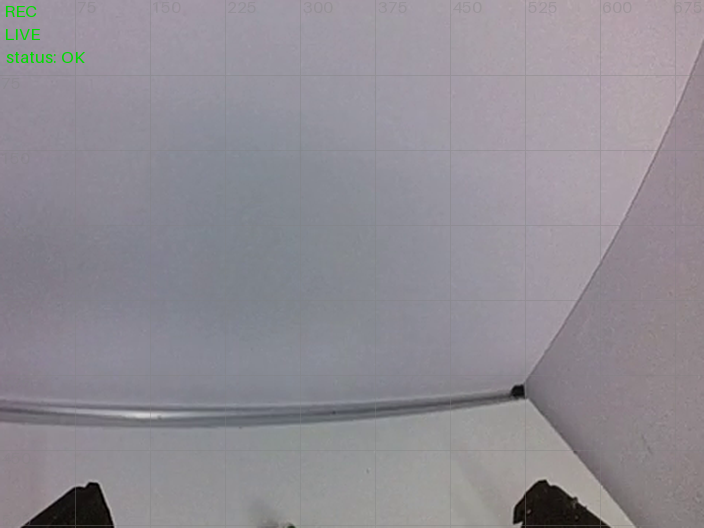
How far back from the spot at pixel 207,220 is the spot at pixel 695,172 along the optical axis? Approximately 22.4 cm.
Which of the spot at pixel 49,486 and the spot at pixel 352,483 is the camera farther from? The spot at pixel 352,483.
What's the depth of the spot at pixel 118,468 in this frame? Approximately 49.5 cm.
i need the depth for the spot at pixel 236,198 Approximately 52.7 cm.
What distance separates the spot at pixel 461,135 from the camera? Approximately 60.4 cm.
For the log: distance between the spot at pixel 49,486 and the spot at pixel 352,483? Approximately 38.0 cm.
